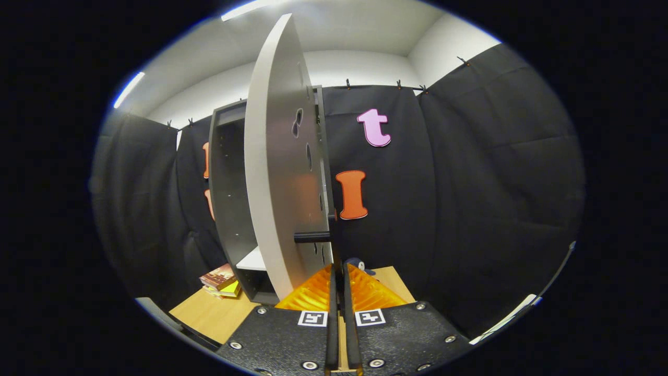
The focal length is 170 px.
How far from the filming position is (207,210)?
2.903 feet

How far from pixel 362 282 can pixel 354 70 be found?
143.5 centimetres

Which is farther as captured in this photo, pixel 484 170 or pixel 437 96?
pixel 437 96

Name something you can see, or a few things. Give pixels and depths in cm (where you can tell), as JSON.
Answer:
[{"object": "shoe cabinet", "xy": [229, 198], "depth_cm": 50.9}, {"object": "dark handle", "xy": [312, 236]}]

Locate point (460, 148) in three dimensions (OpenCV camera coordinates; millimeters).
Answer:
(689, -301, 756)

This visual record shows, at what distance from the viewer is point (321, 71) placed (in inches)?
37.91

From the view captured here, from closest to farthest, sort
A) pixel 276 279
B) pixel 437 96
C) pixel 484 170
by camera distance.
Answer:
pixel 276 279 → pixel 484 170 → pixel 437 96

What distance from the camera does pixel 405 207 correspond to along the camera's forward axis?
0.905m

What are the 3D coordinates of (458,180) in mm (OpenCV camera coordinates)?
(683, -94, 797)

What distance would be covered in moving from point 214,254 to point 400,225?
1243 mm

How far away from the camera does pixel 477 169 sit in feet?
2.217

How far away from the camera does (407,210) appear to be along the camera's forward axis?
905 millimetres

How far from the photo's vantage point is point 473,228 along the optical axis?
0.704 metres

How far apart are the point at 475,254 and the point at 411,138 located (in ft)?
2.838

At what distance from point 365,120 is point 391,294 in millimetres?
995

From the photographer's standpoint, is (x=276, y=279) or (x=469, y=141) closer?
(x=276, y=279)

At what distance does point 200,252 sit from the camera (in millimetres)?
844

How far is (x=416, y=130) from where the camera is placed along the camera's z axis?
0.895m
